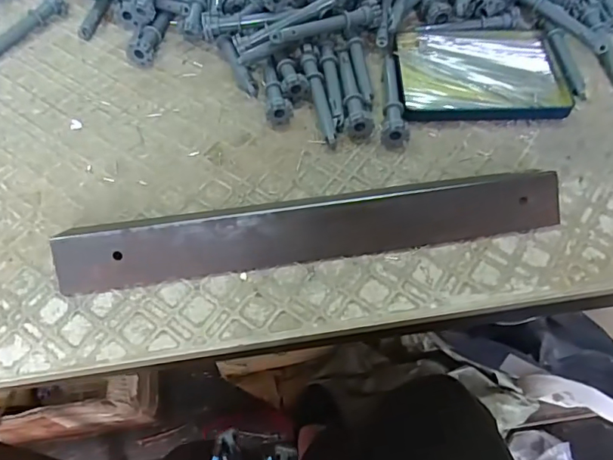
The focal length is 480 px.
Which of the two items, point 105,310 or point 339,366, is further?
point 339,366

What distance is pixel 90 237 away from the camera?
11.35 inches

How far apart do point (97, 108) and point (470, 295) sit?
311 millimetres

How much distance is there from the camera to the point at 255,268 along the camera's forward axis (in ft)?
1.004

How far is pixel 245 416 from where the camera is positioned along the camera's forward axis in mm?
985

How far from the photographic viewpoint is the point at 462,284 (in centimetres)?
30.0

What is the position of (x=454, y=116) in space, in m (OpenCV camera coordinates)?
(0.114, -0.088, 0.375)

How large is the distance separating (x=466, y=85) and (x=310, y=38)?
133 mm

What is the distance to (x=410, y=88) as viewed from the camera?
0.388m

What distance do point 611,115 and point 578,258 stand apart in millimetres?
137

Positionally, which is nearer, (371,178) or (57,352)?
(57,352)

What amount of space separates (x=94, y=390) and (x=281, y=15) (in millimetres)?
748

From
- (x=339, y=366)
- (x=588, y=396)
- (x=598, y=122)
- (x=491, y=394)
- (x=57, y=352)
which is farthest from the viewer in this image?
(x=339, y=366)

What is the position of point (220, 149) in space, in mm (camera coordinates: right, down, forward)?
(-64, -60, 359)

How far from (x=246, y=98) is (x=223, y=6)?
10.4cm

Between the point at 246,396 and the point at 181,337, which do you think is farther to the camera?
the point at 246,396

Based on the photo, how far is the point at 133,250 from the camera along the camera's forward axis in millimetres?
295

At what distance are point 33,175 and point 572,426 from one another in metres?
1.018

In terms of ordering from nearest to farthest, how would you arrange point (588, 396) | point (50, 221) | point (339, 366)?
point (50, 221), point (588, 396), point (339, 366)

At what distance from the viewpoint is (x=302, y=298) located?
0.968ft

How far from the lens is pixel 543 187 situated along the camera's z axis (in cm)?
31.1

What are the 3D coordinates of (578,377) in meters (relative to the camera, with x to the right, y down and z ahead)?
(0.506, 0.274, 0.902)

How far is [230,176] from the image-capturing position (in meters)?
0.346
